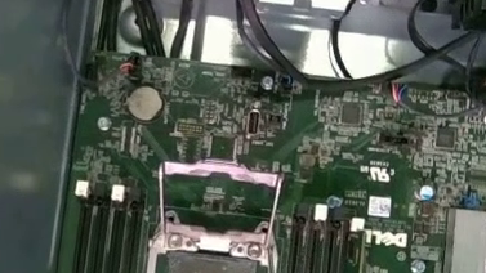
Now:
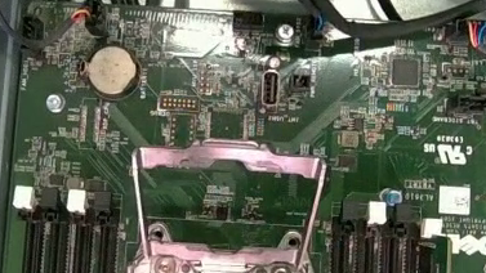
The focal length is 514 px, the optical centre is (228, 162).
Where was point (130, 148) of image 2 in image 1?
[156, 160]
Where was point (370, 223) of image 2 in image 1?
[316, 219]
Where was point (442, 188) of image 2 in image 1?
[371, 198]
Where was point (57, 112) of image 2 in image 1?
[105, 130]
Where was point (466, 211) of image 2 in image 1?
[387, 215]
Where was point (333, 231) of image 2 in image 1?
[292, 223]
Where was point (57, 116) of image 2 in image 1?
[104, 132]
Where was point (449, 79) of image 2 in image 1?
[381, 121]
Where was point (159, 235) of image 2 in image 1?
[171, 219]
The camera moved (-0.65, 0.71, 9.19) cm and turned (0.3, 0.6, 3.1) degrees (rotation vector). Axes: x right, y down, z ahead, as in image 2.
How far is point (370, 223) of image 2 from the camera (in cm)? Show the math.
Match in image 1: (316, 219)
Lens distortion: small
With the camera's turn undone = (316, 219) rotated by (-0.3, -0.6, -3.1) degrees = (314, 217)
Parallax in x = 314 - 370 = -56 px
Pixels from centre = 314 - 228 = 86 px
Depth = (focal length * move right - pixels from centre * move ahead) / parallax = (514 * (-0.65) - 86 * 9.19) / (-56) = (-334.1 - 790.34) / (-56) = -1124.44 / (-56) = 20.1 cm
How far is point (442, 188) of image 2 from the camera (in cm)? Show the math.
Match in image 1: (371, 198)
Lens distortion: small
With the camera's turn undone = (371, 198) rotated by (-0.3, -0.6, -3.1) degrees = (367, 193)
Parallax in x = 367 - 442 = -75 px
Pixels from centre = 367 - 228 = 139 px
Depth = (focal length * move right - pixels from centre * move ahead) / parallax = (514 * (-0.65) - 139 * 9.19) / (-75) = (-334.1 - 1277.41) / (-75) = -1611.51 / (-75) = 21.5 cm
